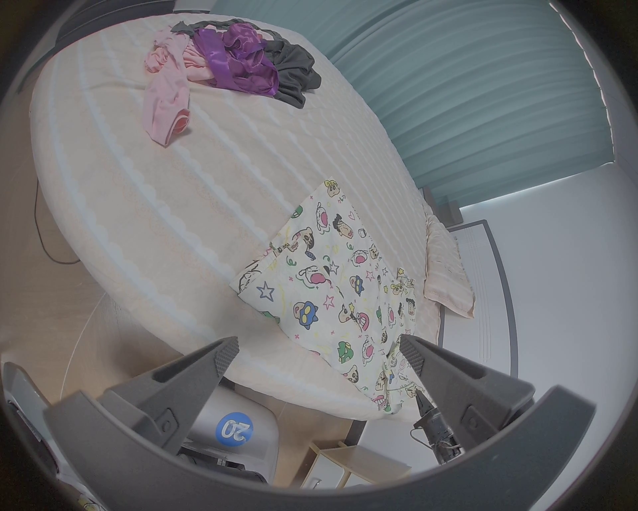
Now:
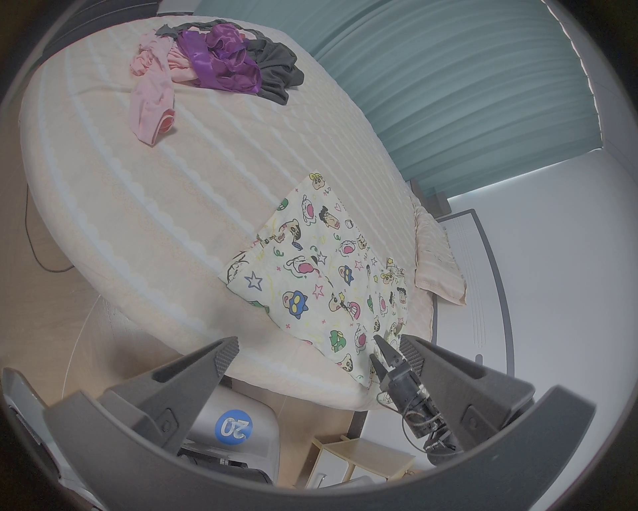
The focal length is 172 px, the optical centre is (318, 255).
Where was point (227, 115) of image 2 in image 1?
[243, 118]
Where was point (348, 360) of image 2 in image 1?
[354, 372]
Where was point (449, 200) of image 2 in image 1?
[461, 209]
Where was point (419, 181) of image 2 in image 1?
[432, 189]
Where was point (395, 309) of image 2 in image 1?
[403, 320]
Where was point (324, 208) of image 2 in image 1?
[338, 216]
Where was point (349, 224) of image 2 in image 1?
[362, 233]
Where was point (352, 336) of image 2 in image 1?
[359, 348]
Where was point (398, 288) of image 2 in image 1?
[407, 299]
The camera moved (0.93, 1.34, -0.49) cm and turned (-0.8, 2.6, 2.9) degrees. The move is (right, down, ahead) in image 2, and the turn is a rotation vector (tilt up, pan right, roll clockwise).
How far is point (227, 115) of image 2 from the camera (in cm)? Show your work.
Match in image 1: (243, 118)
Lens distortion: too large to triangulate
Estimated depth ≈ 25.6 cm
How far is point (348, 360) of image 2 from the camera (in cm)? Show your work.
Match in image 1: (354, 372)
Lens distortion: too large to triangulate
Estimated depth ≈ 31.9 cm
